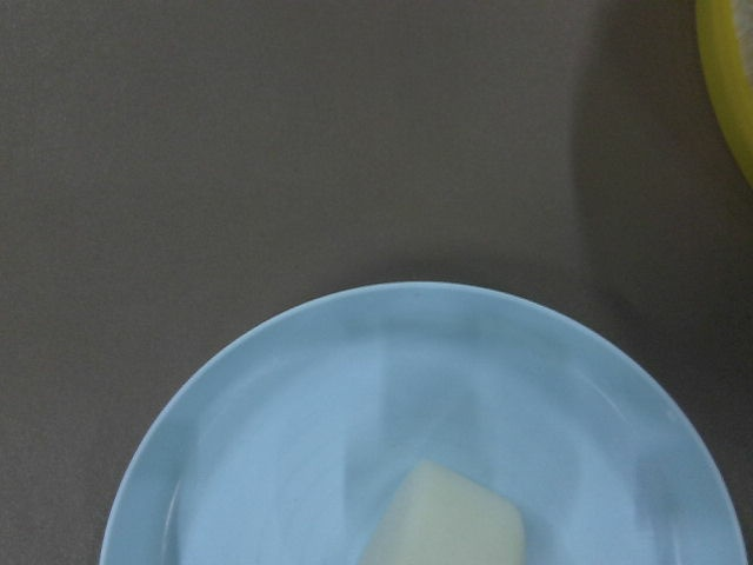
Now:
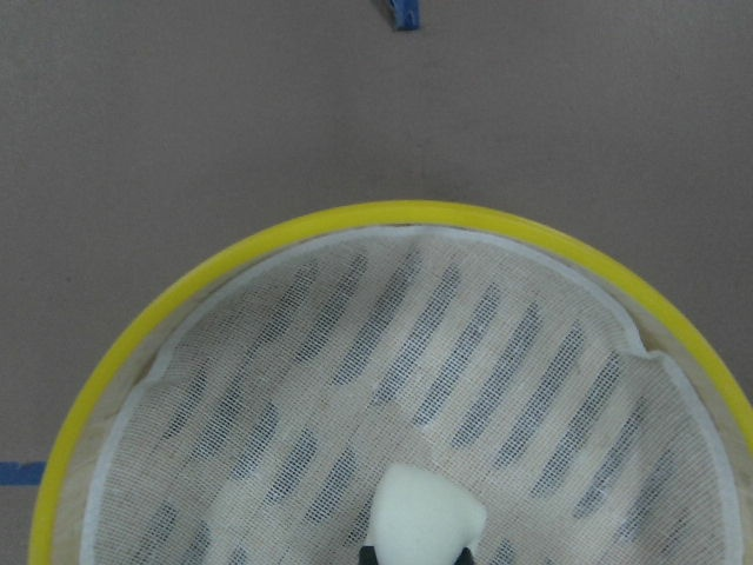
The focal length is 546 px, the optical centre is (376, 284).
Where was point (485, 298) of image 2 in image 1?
out of view
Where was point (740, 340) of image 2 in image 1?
out of view
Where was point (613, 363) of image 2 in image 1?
out of view
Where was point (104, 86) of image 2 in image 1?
out of view
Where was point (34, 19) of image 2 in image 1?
out of view
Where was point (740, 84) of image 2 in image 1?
out of view
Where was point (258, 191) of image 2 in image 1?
out of view
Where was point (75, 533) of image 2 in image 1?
out of view
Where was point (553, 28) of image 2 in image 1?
out of view
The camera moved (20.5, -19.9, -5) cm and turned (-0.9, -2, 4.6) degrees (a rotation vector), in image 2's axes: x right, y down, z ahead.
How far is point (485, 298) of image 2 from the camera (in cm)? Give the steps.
In image 1: out of view, so can't triangulate
Depth ≈ 19.0 cm
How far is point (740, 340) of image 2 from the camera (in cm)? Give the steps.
In image 1: out of view, so can't triangulate
Depth ≈ 20.8 cm
